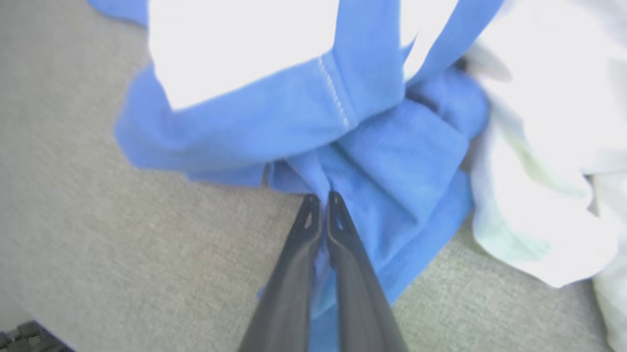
In this image, the depth of the surface at (80, 143) is roughly 14 cm.
As the crow flies, the surface at (111, 222) to the surface at (379, 241) is 14 cm.
The camera is separated from the surface at (392, 225) by 10 cm.
The surface at (138, 213) lies at roughly 13 cm from the camera.
In the real scene, the surface at (80, 143) and the surface at (75, 224) are separated by 5 cm, point to point.
The scene depth at the surface at (75, 224) is 13 cm.
From the camera, the surface at (111, 222) is more distant than the surface at (368, 142) by 3 cm.
The scene depth at the surface at (379, 241) is 10 cm.
